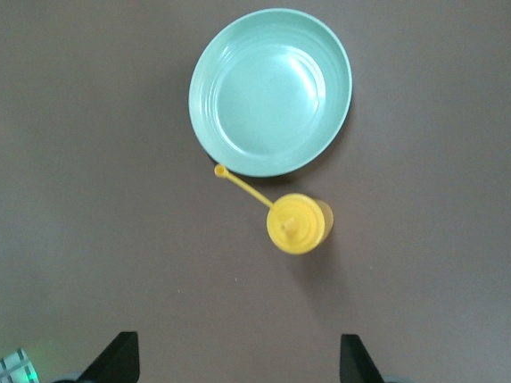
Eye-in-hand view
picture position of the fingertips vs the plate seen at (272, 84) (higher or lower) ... lower
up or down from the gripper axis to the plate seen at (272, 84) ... up
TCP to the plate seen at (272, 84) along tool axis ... 28 cm
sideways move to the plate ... 2 cm right
